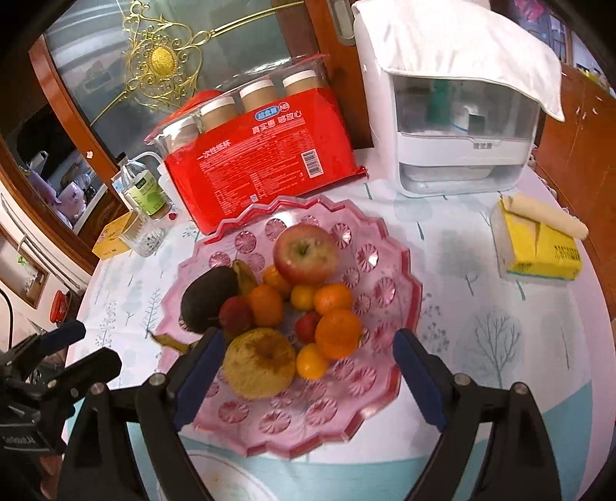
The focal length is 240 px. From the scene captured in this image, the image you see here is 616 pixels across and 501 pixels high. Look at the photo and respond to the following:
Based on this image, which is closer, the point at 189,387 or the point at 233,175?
the point at 189,387

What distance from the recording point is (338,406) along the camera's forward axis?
0.529ft

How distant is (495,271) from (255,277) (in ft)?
1.007

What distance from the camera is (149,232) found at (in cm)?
40.3

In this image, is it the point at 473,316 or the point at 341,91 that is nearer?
the point at 473,316

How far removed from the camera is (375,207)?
0.329m

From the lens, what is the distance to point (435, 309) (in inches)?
8.97

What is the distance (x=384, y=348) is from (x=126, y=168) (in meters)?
0.588

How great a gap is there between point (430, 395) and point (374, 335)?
0.420 feet

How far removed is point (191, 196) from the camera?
0.323 metres

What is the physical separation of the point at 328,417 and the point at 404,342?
98 millimetres

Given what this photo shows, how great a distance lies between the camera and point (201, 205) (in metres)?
0.332

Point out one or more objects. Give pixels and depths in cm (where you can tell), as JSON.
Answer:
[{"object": "white machine", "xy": [454, 126], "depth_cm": 21.1}, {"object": "pink plate", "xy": [385, 266], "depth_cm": 21.7}, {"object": "yellow tissue box", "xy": [539, 246]}]

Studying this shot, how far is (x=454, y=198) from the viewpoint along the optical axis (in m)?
0.301

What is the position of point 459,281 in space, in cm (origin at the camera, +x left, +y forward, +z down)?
(-17.7, 23.5, 2.0)

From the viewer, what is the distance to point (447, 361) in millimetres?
194

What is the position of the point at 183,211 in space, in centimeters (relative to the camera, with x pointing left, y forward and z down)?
(27.2, 45.3, -11.7)

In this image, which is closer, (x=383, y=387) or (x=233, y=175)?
(x=383, y=387)
